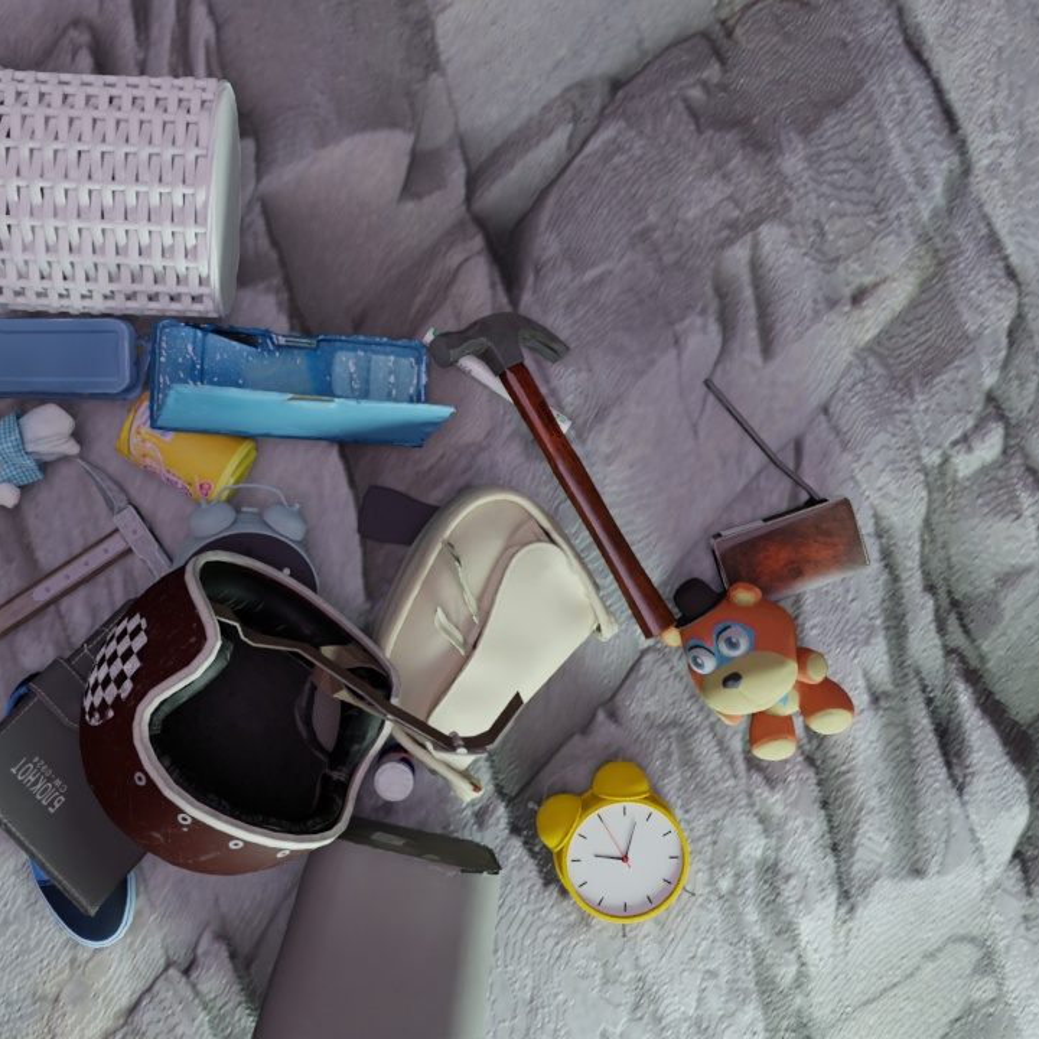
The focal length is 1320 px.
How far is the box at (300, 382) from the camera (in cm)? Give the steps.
Opposite edges: (148, 382), (452, 407)
Real size across the view ≈ 24.4 cm
Size in pixels = √((452 - 148)² + (407 - 382)²) = 305 px
Distance from the camera = focal length · real size / size in pixels = 1320 · 24.4 / 305 = 105.6 cm
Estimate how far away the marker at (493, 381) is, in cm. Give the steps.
Opposite edges: (420, 338), (570, 420)
Real size across the view ≈ 14.7 cm
Size in pixels = √((570 - 420)² + (420 - 338)²) = 171 px
Distance from the camera = focal length · real size / size in pixels = 1320 · 14.7 / 171 = 113.5 cm
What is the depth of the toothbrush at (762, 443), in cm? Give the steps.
Opposite edges: (704, 381), (819, 502)
Real size across the view ≈ 14.4 cm
Size in pixels = √((819 - 704)² + (502 - 381)²) = 167 px
Distance from the camera = focal length · real size / size in pixels = 1320 · 14.4 / 167 = 113.8 cm
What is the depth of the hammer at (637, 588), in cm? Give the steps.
Opposite edges: (442, 331), (669, 630)
Real size across the view ≈ 31.1 cm
Size in pixels = √((669 - 442)² + (630 - 331)²) = 375 px
Distance from the camera = focal length · real size / size in pixels = 1320 · 31.1 / 375 = 109.5 cm
